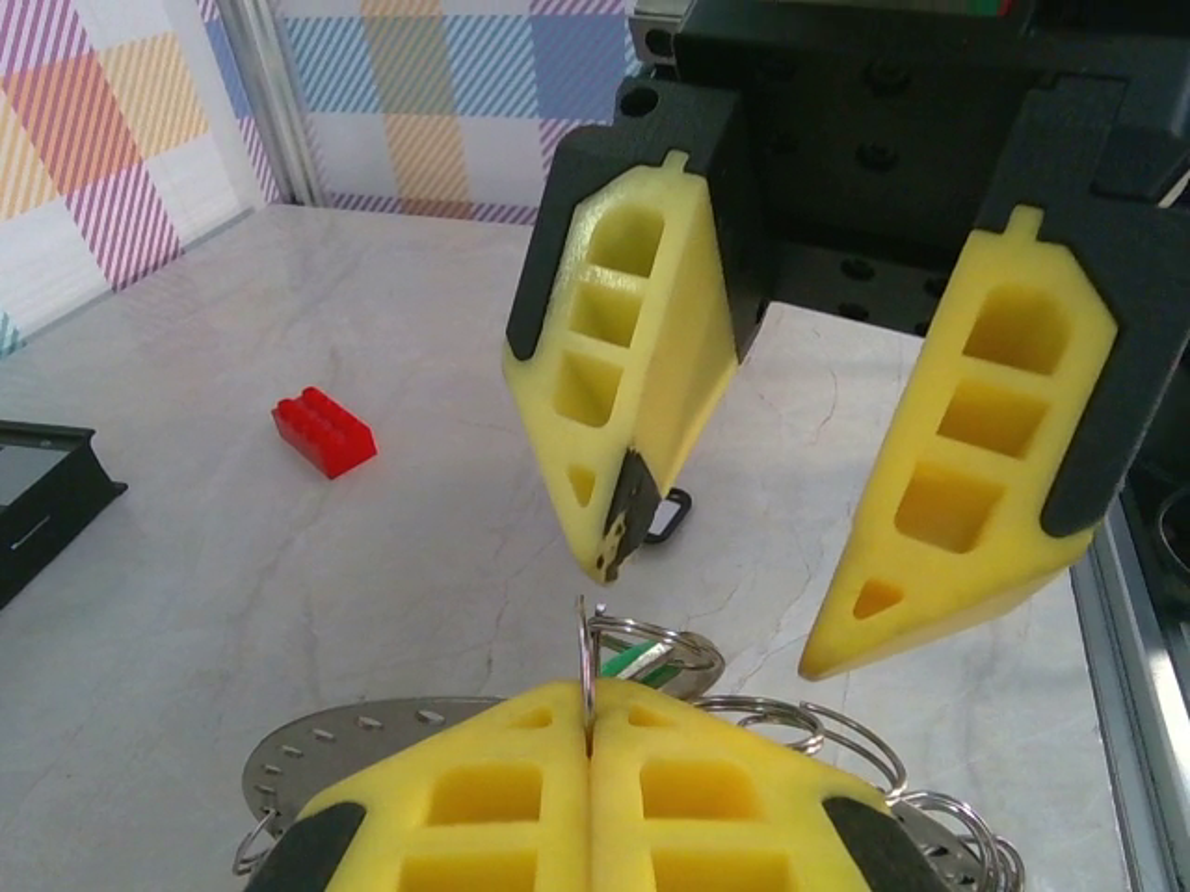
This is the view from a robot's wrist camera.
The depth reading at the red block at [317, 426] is 41.6 centimetres.
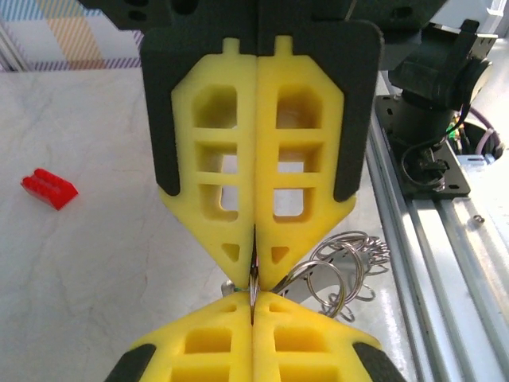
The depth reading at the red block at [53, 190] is 37.1 centimetres.
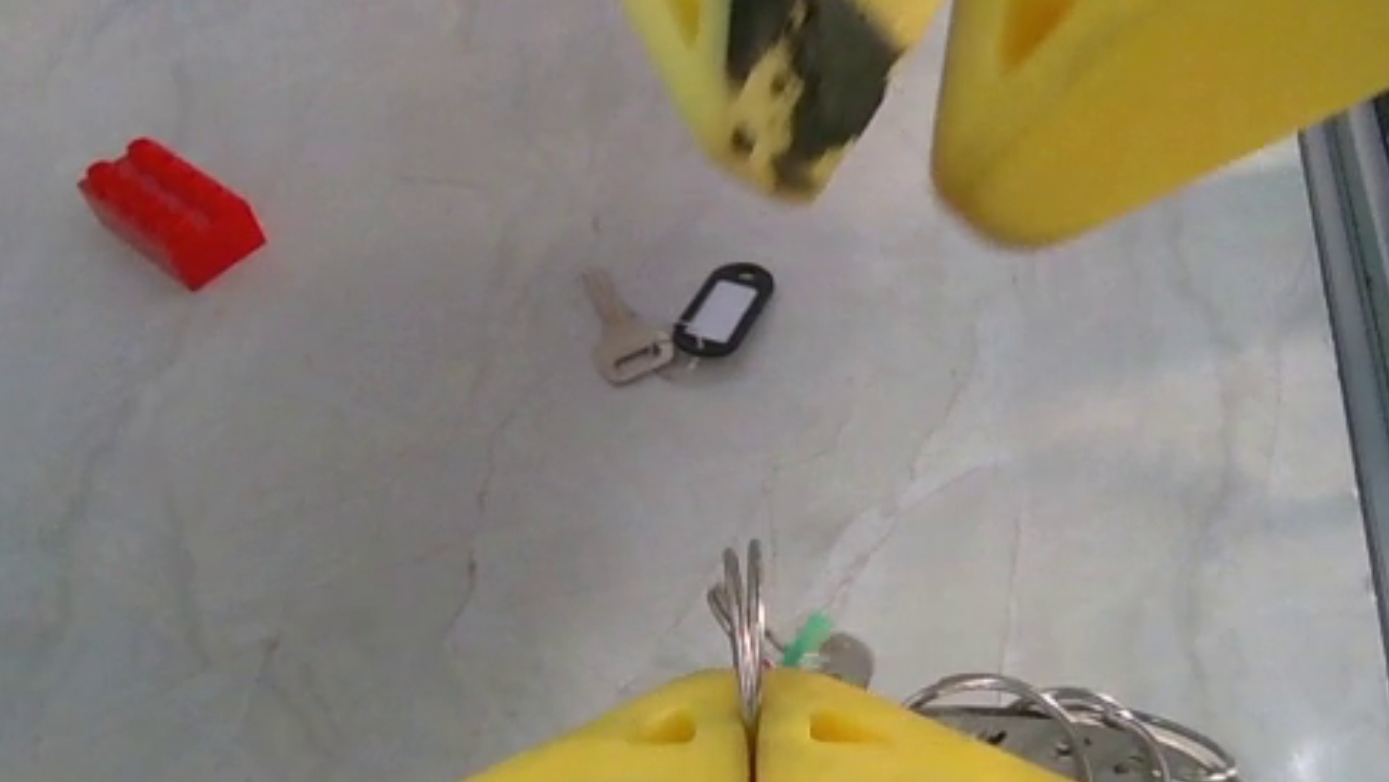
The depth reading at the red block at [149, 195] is 38.8 centimetres.
